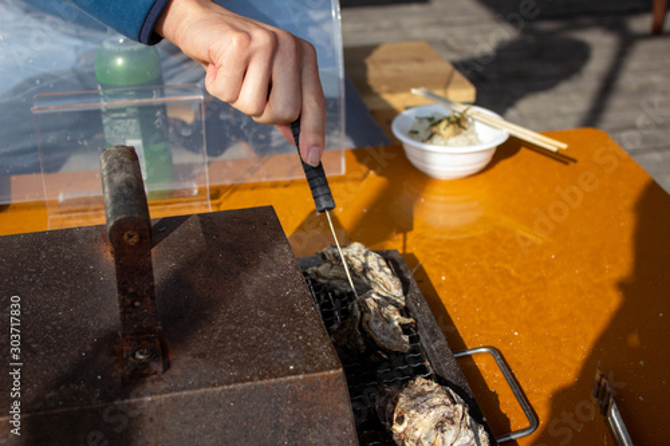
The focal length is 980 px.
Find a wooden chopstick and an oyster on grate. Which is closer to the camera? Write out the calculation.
Wooden chopstick: pixel (495, 122), depth ≈ 116.1 cm
Oyster on grate: pixel (370, 304), depth ≈ 84.0 cm
Depths: 84.0 < 116.1
Closer: oyster on grate
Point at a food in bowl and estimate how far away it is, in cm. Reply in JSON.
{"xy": [448, 154], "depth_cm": 110.6}
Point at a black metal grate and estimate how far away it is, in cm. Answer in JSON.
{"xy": [370, 370], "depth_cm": 82.4}
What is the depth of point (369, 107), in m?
1.399
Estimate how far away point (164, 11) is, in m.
0.891
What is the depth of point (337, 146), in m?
1.159
